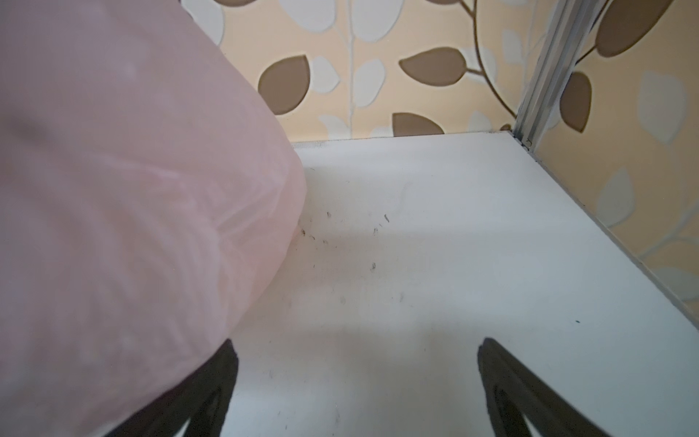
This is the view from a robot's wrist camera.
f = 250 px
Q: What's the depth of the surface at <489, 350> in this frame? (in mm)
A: Roughly 87 mm.
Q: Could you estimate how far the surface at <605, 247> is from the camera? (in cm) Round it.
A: About 24 cm.
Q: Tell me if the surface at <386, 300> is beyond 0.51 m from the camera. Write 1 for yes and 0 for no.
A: 0
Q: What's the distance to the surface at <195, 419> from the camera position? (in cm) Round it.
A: The depth is 8 cm.
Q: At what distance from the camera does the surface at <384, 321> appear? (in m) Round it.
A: Its depth is about 0.20 m.
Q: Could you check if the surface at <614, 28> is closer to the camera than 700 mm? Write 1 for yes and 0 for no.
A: 1
